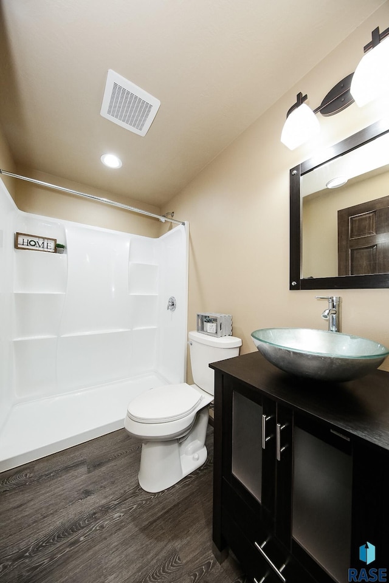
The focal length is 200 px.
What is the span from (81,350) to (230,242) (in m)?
1.91

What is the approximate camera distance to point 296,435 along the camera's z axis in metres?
0.58

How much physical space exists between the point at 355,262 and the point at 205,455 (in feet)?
4.90

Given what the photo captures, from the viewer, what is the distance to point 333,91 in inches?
37.0

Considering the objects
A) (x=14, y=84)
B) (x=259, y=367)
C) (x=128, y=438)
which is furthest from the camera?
(x=128, y=438)

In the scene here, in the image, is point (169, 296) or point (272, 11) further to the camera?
point (169, 296)

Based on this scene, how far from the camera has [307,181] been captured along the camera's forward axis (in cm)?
105

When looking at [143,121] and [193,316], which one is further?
[193,316]

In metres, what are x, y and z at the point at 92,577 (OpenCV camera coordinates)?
(-0.41, 1.16, 0.81)

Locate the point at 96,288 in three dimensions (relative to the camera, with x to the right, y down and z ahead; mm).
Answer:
(-1105, -31, 2281)

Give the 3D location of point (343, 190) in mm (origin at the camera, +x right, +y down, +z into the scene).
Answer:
(688, -466, 932)

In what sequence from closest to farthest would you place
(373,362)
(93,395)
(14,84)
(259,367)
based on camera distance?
(373,362) < (259,367) < (14,84) < (93,395)

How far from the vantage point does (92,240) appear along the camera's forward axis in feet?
7.34

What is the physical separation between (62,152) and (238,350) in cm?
218

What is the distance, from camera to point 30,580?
2.64ft

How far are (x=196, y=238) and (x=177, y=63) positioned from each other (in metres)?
1.12

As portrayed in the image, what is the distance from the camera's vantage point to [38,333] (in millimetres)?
1990

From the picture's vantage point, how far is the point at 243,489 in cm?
74

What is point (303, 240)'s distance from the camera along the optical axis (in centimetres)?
107

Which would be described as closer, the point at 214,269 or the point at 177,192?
the point at 214,269

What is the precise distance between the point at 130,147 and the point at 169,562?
8.15 feet

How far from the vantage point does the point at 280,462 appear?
1.98 ft

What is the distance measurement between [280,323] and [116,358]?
1967mm
